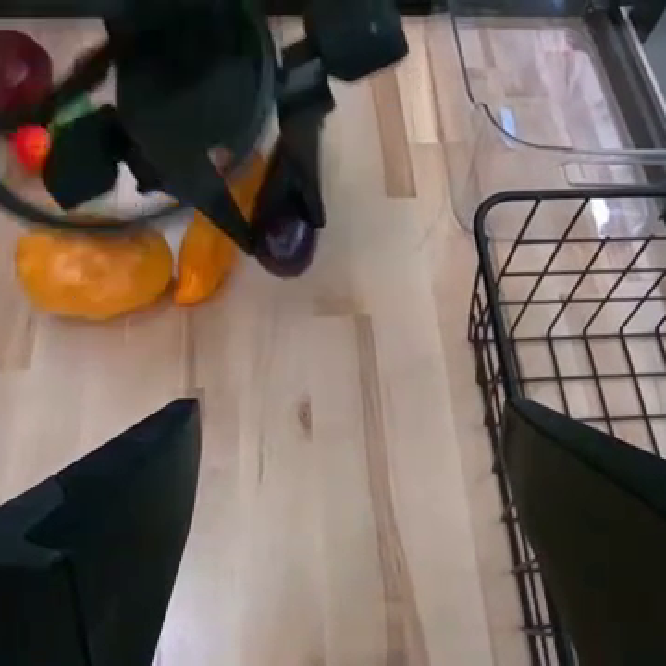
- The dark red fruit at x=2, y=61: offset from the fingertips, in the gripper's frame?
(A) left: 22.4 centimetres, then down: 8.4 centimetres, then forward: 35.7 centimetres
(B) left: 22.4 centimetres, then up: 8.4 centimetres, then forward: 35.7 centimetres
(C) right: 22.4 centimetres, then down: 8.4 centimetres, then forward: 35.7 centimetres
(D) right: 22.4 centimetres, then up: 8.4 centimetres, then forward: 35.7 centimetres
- B
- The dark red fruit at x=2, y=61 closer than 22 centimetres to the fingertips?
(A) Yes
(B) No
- B
